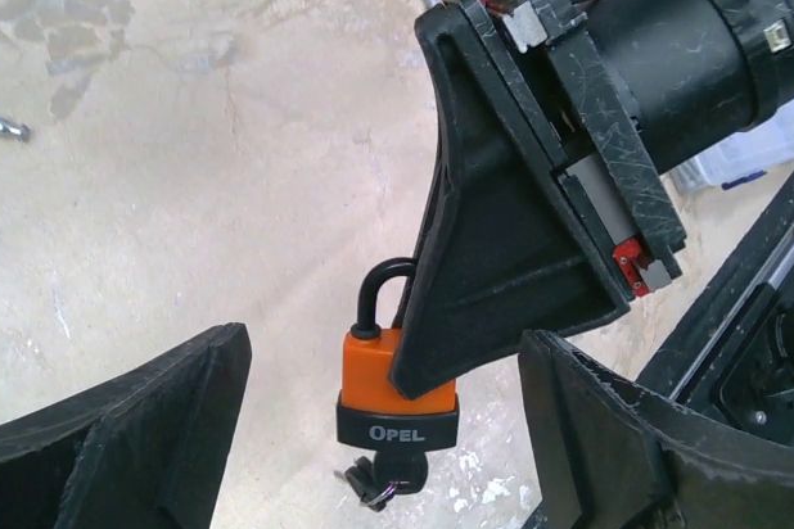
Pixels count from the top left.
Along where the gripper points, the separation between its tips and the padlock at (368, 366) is 1.9 cm.
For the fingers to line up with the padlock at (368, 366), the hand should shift 0.8 cm to the left.
